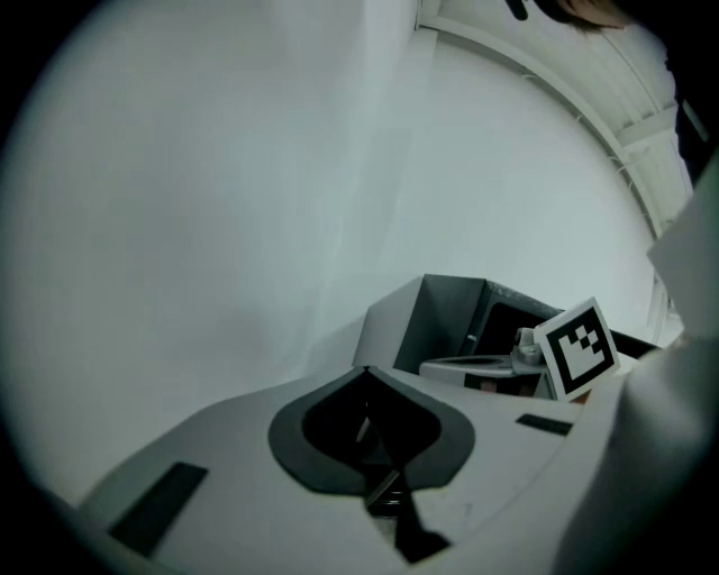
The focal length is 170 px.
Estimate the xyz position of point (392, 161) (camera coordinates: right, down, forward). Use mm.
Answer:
(103, -446, 532)

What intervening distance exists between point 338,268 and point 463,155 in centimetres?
71.5

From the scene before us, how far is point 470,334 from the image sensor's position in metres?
0.28

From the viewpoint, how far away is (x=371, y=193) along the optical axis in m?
0.55

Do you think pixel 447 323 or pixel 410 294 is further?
pixel 410 294

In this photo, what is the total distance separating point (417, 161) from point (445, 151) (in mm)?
146

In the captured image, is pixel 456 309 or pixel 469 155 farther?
pixel 469 155

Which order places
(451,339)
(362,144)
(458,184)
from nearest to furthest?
(451,339), (362,144), (458,184)

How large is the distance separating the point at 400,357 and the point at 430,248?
17.05 inches

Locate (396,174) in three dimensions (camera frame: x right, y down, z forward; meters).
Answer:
(0.113, -0.390, 0.537)

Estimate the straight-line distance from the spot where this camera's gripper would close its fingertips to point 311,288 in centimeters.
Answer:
42.7

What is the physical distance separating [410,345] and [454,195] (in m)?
0.60

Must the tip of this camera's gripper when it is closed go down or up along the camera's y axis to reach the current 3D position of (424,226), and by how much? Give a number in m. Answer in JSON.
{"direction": "up", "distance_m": 0.272}

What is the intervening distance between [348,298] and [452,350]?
1.188 ft

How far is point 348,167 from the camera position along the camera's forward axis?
477 millimetres

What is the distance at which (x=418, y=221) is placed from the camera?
0.60 m

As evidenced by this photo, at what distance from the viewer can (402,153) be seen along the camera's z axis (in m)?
0.53

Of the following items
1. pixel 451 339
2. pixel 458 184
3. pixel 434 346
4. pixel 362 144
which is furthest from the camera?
pixel 458 184

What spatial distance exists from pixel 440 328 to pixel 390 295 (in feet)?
0.90

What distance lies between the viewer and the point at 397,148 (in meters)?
0.53

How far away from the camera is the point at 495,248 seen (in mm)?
599

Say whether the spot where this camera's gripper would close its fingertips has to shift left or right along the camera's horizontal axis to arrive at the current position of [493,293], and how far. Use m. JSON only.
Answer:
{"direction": "right", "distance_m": 0.237}

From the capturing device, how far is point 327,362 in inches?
23.50

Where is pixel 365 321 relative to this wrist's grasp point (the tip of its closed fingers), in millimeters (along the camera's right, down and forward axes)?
(-2, 96, 544)

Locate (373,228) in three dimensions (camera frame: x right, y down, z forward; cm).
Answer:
(3.1, -18.7, 55.5)

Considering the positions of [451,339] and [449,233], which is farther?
[449,233]

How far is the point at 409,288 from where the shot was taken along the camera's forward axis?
633mm
